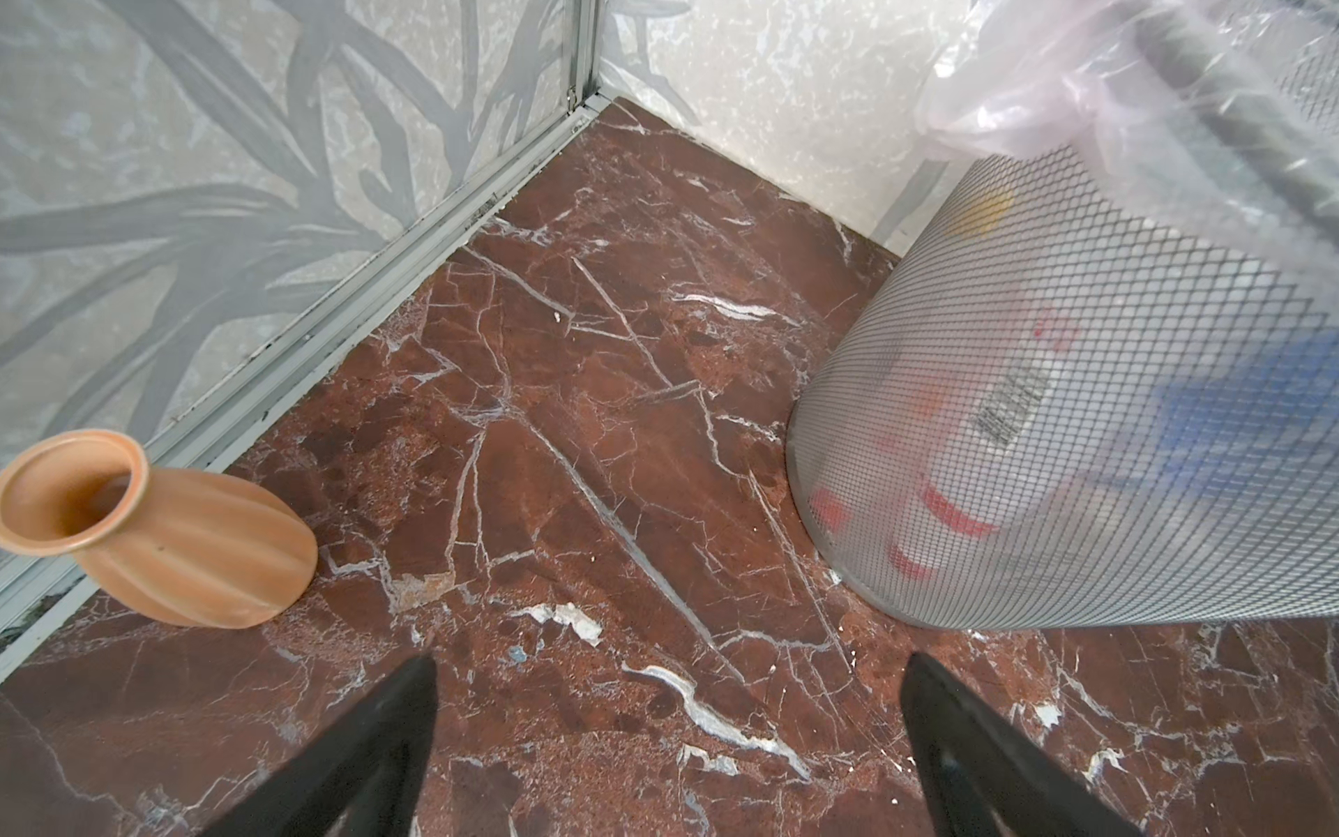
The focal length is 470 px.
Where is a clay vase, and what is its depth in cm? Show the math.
Pixel: (192, 545)
Endpoints: (125, 605), (177, 468)
Span in pixels = √((177 - 125)² + (605 - 468)²) = 147 px
Physical span ≈ 5.2 cm
Depth = focal length × physical span / span in pixels = 470 × 5.2 / 147 = 16.6 cm
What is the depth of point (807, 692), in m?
0.298
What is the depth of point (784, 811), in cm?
26.7
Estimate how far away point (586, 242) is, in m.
0.419
